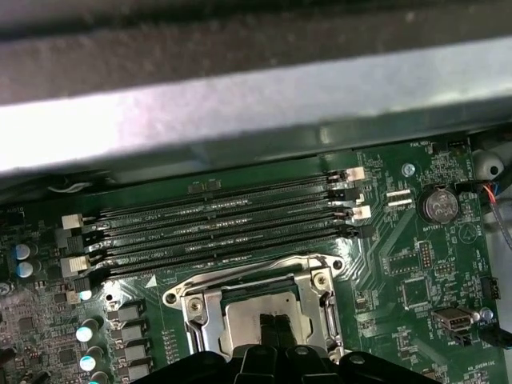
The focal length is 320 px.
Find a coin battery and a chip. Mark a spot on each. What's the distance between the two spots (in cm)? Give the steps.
Coin battery: pixel (438, 204), depth ≈ 18.2 cm
Chip: pixel (252, 307), depth ≈ 16.8 cm
Offset in the image plane ≈ 12.0 cm
Depth offset = 18.2 - 16.8 = 1.4 cm
Distance = sqrt(offset in the image plane^2 + depth offset^2) = sqrt(12.0^2 + 1.4^2) = 12.1 cm
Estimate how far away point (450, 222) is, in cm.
18.3
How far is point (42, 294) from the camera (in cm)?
16.4
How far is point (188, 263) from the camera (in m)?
0.17
